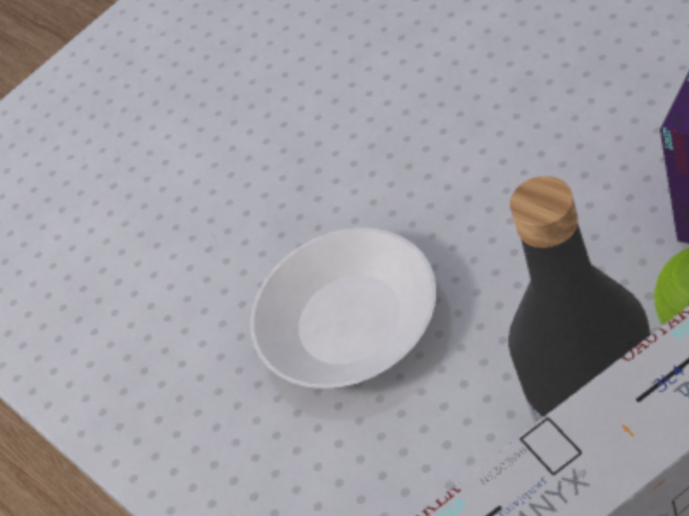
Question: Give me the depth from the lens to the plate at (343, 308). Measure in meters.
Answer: Roughly 0.992 meters from the viewpoint.

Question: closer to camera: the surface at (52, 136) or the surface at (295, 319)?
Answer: The surface at (295, 319) is nearer.

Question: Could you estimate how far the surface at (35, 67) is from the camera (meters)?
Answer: Roughly 2.681 meters.

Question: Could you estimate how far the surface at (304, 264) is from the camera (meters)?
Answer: The surface at (304, 264) sits about 1.013 meters away.

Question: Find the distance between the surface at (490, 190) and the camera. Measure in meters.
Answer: 1.026 meters, roughly.

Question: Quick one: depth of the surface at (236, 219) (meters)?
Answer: I'd say 1.085 meters.

